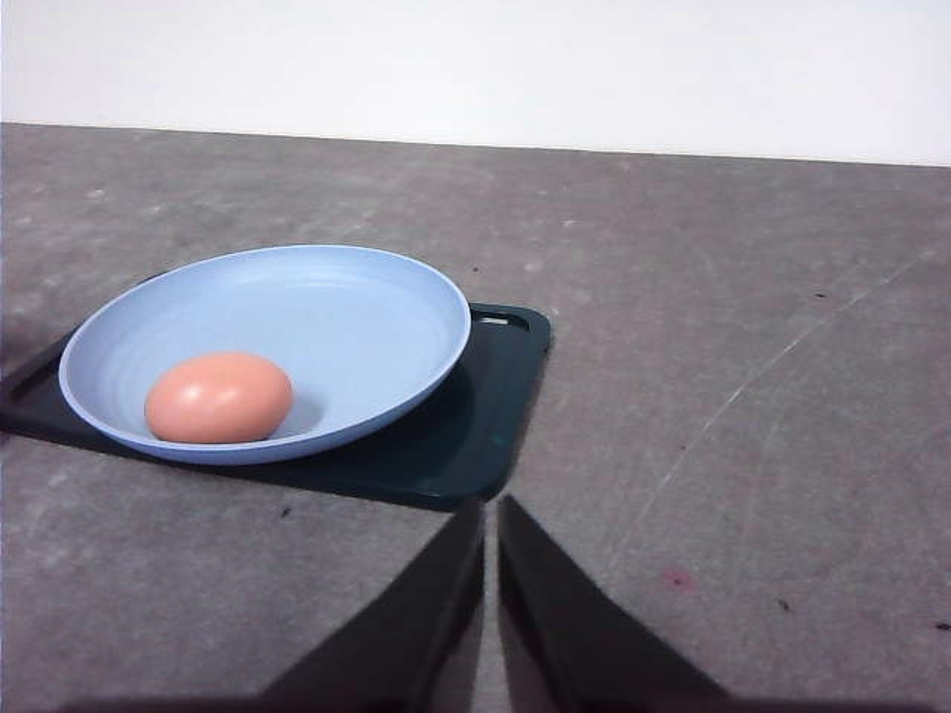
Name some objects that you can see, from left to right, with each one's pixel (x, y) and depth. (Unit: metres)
orange egg-shaped object: [229, 397], 0.280 m
light blue plate: [363, 336], 0.380 m
black tray: [459, 443], 0.310 m

